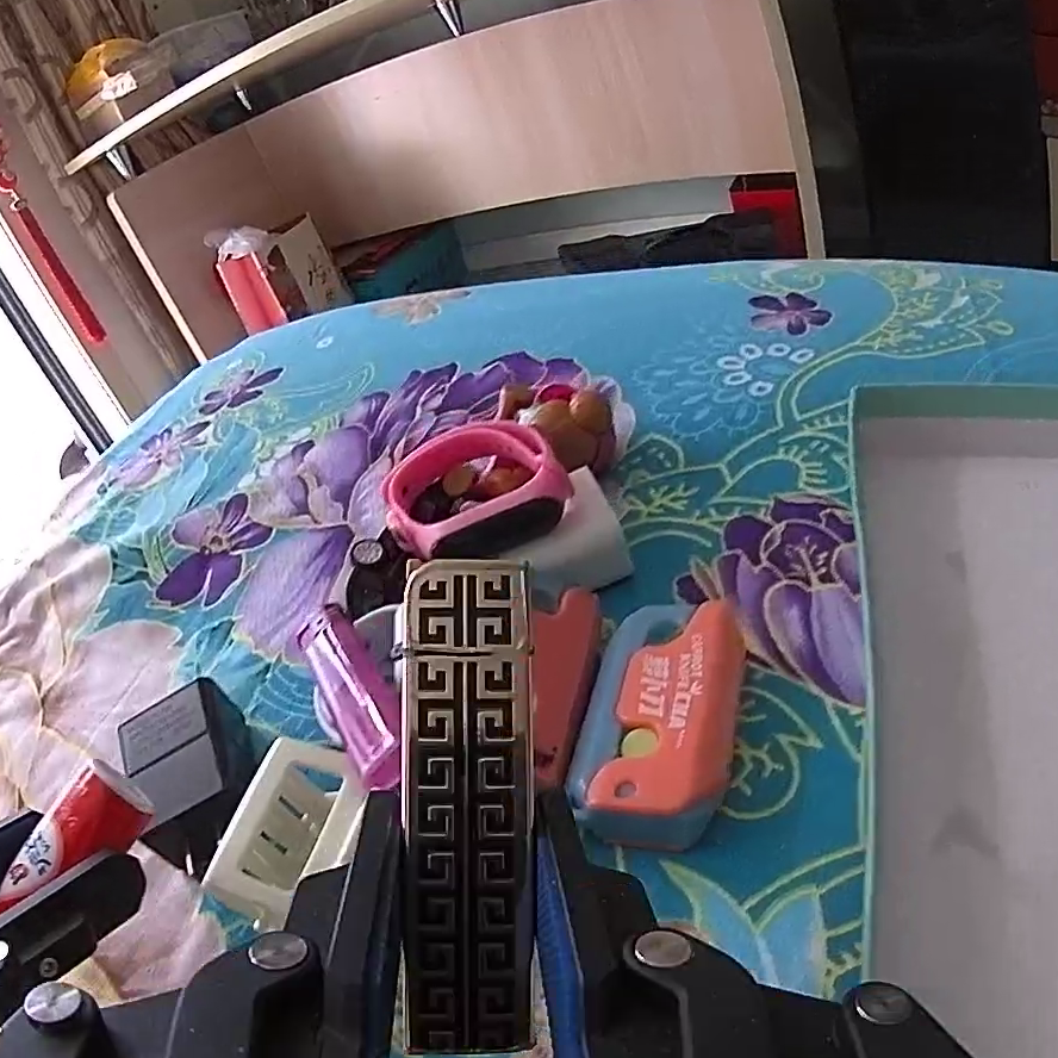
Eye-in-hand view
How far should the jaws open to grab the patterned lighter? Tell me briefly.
0.8 in wide.

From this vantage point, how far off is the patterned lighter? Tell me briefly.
About 4.2 in.

